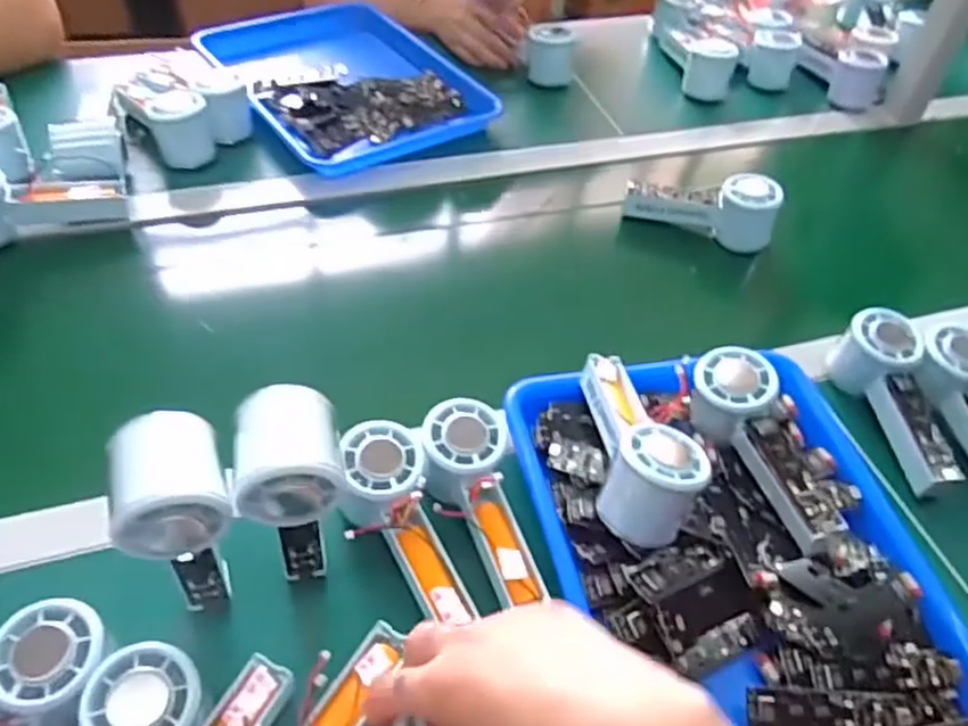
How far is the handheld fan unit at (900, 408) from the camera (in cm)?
63.4
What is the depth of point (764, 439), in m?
0.517
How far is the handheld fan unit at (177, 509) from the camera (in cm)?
44.4
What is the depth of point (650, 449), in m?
0.489
